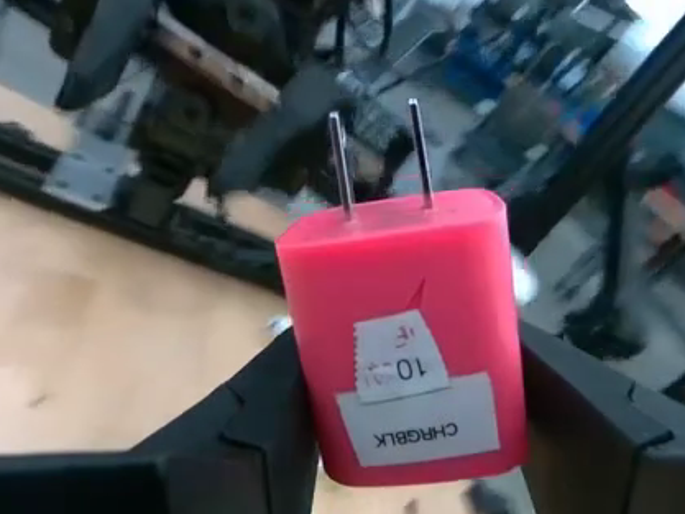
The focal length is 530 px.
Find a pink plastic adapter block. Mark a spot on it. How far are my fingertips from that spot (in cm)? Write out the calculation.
Where the fingertips would meet: at (406, 335), depth ≈ 11.0 cm
Pink plastic adapter block: at (398, 278), depth ≈ 7.4 cm
Ahead = object depth - fingertip depth = 7.4 - 11.0 = -3.6 cm
Right of the fingertips ≈ -0.4 cm
Down from the fingertips ≈ -1.4 cm
Distance = √(ahead² + right² + down²) = √((-3.6)² + (-0.4)² + (-1.4)²) = 3.9 cm
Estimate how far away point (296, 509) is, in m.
0.075
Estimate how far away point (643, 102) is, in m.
0.504
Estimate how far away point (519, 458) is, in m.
0.082
